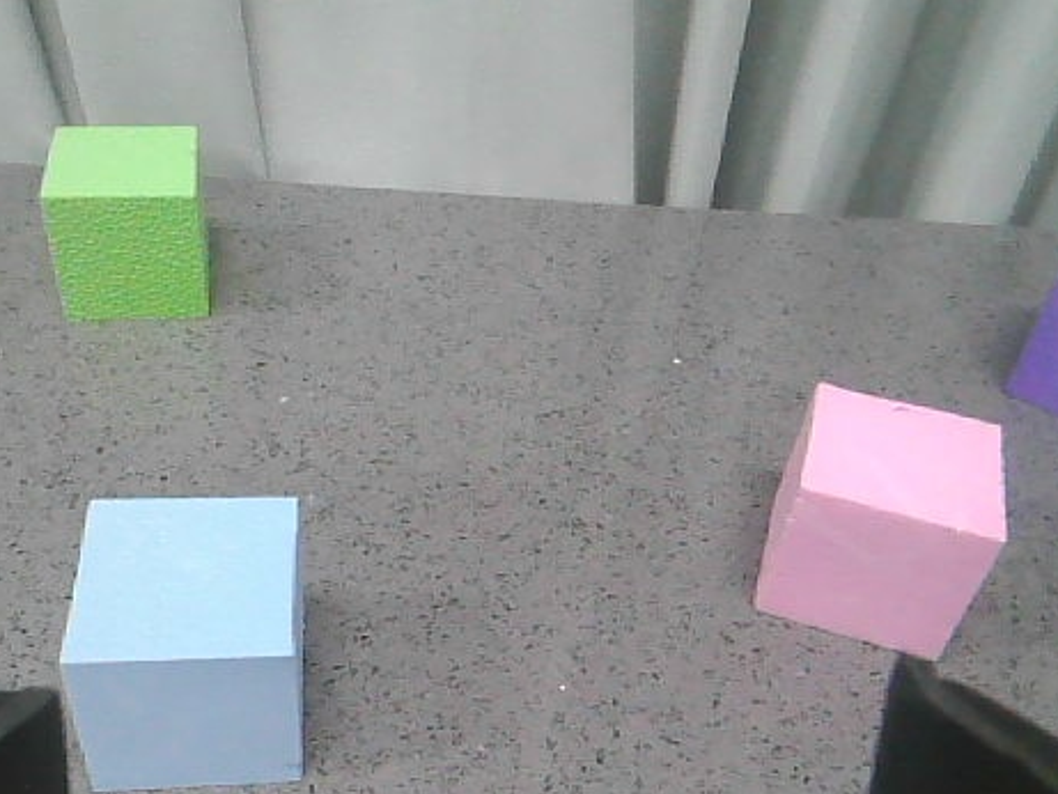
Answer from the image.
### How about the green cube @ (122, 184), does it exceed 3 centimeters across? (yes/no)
Yes

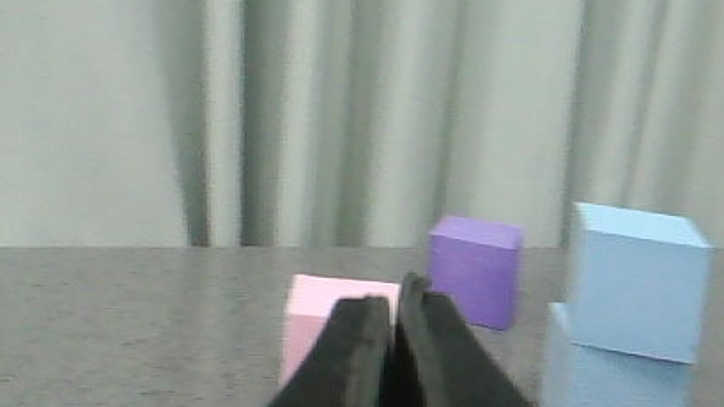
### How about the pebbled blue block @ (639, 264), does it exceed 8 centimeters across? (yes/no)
No

